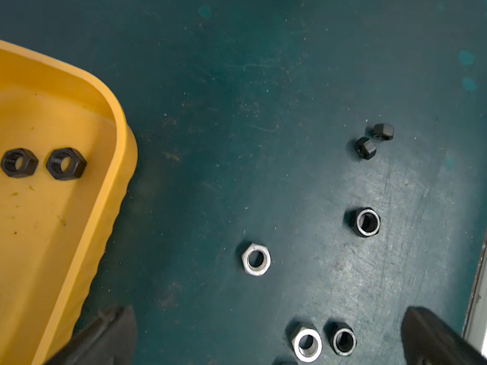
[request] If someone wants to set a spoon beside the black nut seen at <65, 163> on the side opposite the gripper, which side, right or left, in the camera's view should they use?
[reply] left
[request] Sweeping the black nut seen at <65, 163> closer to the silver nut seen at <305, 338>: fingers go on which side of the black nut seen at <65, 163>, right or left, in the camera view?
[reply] left
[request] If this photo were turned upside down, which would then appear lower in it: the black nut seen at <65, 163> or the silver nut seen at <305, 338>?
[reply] the black nut
